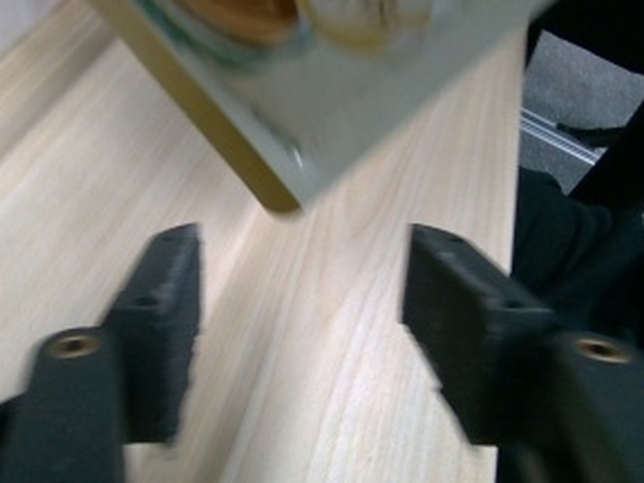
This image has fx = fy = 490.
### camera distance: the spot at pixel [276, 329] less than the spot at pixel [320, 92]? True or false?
False.

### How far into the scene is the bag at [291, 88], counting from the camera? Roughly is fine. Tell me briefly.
The depth at the bag at [291, 88] is 11 cm.

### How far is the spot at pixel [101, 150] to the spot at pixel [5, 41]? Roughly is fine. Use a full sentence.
Measured point to point, the spot at pixel [101, 150] and the spot at pixel [5, 41] are 6 cm apart.

